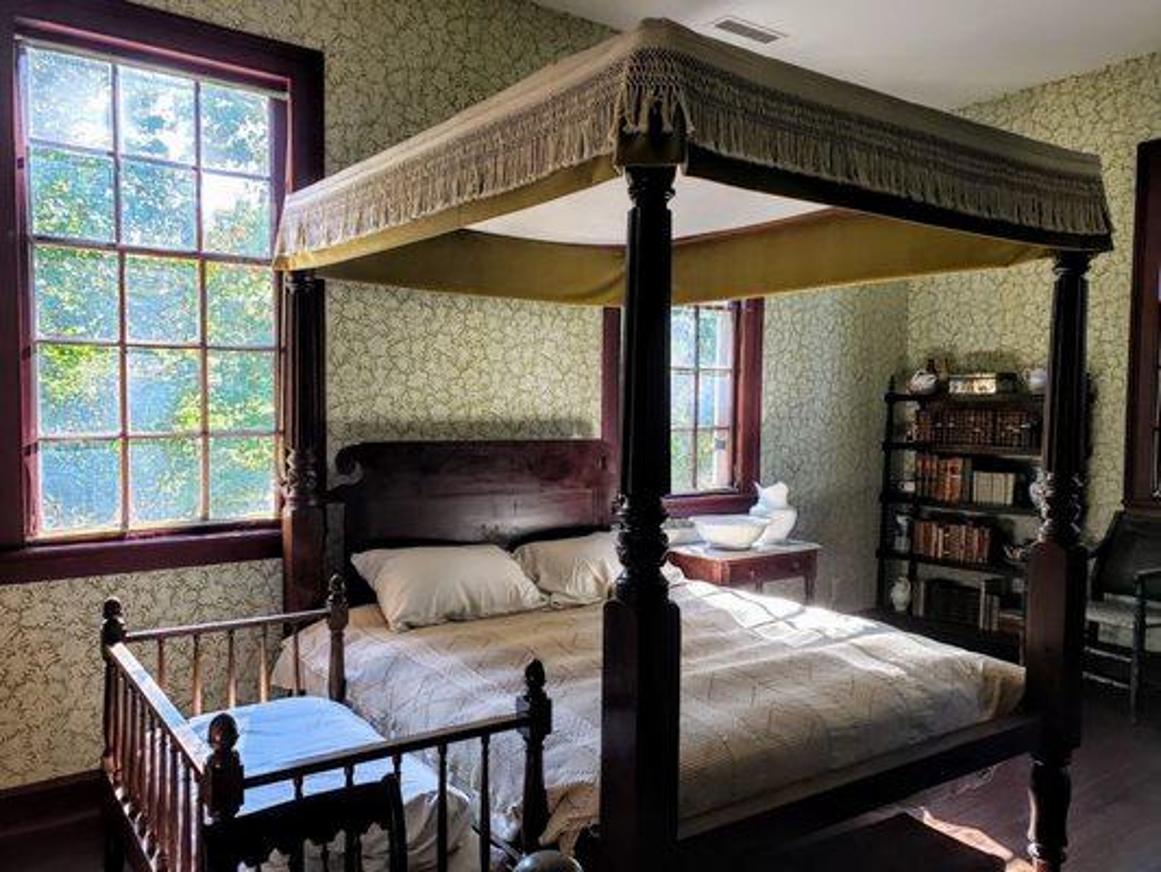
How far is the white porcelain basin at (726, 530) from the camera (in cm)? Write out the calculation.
Edge pixels: (692, 523), (768, 523)
True size ≈ 38.6 cm
Size in pixels = 768 - 692 = 76 px
Focal length ≈ 900 px
Depth = focal length · true size / size in pixels = 900 · 38.6 / 76 = 457.1 cm
